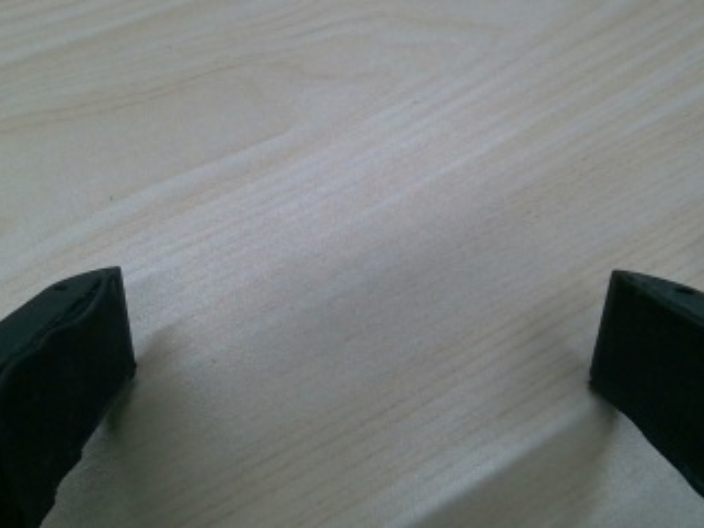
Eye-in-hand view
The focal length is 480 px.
By what amount is the spot at (150, 381) deeper than the spot at (27, 344)? Report lengths in inches.
1.5 in

How far does the spot at (408, 258) lie from the point of view of this shot? Report lengths in inches.
4.4 in

How far is the spot at (346, 463) to the spot at (150, 381)? Report lengths in inches.
1.7 in

Is the spot at (64, 174) farther from the camera than the spot at (346, 463), or is it the other way around?
the spot at (64, 174)

